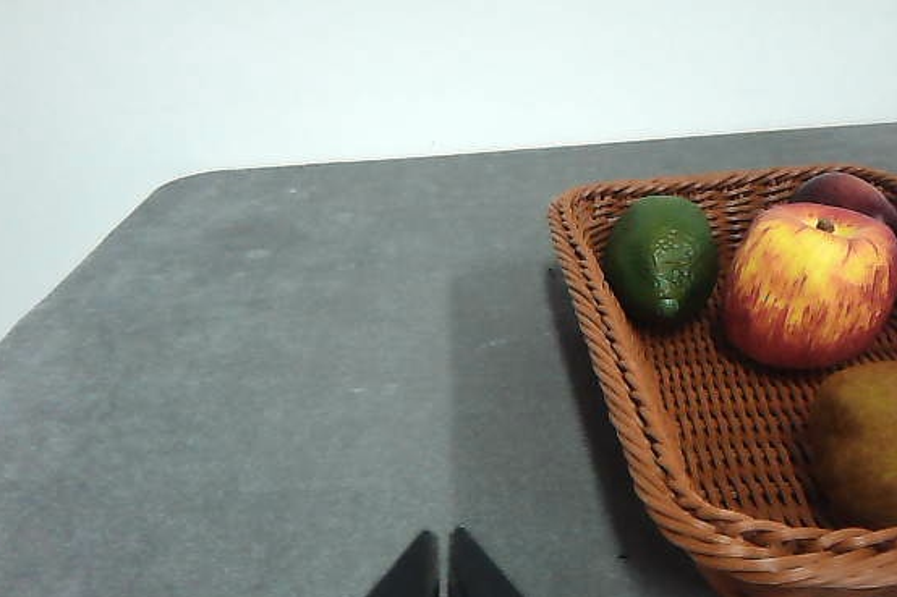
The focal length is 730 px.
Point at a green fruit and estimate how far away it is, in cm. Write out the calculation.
Position in the image: (659, 258)
Edge pixels: (632, 204), (695, 318)
Size in pixels = √((695 − 632)² + (318 − 204)²) = 130 px
Real size ≈ 6.8 cm
Depth = focal length × real size ÷ size in pixels = 730 × 6.8 ÷ 130 = 38.2 cm
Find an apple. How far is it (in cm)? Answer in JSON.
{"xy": [808, 285], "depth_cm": 30.3}
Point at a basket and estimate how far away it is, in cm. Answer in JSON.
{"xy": [677, 471], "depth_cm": 21.7}
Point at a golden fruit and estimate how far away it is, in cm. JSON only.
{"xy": [888, 445], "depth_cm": 23.7}
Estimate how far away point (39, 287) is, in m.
0.77
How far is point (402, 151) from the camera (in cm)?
69.8
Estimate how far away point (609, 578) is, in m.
0.26
